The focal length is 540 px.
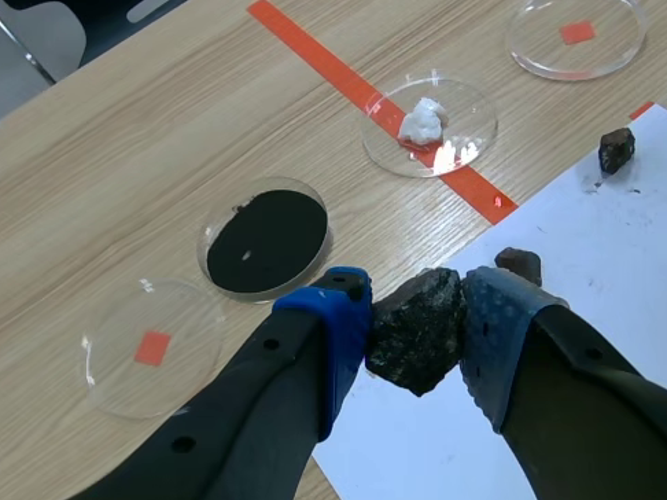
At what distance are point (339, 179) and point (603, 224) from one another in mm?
164

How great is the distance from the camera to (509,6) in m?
0.414

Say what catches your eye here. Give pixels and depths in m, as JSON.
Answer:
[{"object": "mineral", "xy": [415, 333], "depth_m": 0.125}]

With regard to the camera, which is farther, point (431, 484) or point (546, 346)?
point (431, 484)

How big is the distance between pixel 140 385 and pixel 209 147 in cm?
18.2

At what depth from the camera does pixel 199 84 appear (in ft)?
1.481

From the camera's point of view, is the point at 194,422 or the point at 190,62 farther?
the point at 190,62

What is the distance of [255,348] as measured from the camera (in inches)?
3.91

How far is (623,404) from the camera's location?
0.077 meters

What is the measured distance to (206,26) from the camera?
1.617ft

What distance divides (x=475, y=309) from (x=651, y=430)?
0.053 meters

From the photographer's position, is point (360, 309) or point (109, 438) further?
point (109, 438)

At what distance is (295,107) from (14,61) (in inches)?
31.07

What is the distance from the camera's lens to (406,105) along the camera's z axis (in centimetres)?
38.4

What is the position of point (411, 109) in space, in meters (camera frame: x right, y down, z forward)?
(0.054, -0.097, 0.380)

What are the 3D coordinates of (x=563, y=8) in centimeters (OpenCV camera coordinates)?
(16.8, -17.6, 39.7)

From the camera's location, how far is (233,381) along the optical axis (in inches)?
3.44

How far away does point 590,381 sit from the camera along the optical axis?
0.084 m
